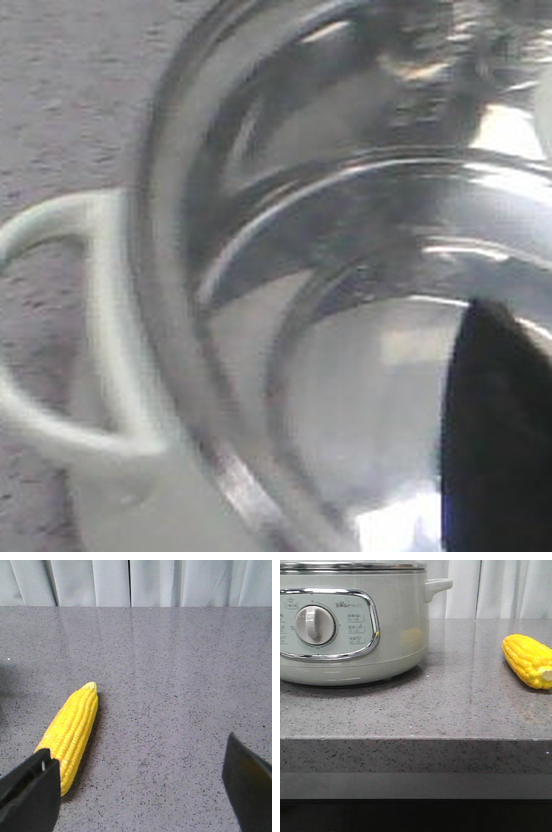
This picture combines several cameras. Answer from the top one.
what depth is the spot at x=496, y=469 at
(in cm)

10.7 centimetres.

Less than 10 centimetres from the camera: is that where the spot at x=89, y=265 is?

No.

Depth ordering question: the spot at x=308, y=94 in front of the spot at x=156, y=195 relative to the camera?

No.

The spot at x=420, y=481 vs the spot at x=109, y=393, which is nearer the lens?

The spot at x=109, y=393.

Depth estimate for the spot at x=52, y=114, please. (in cm)

47.6 centimetres.

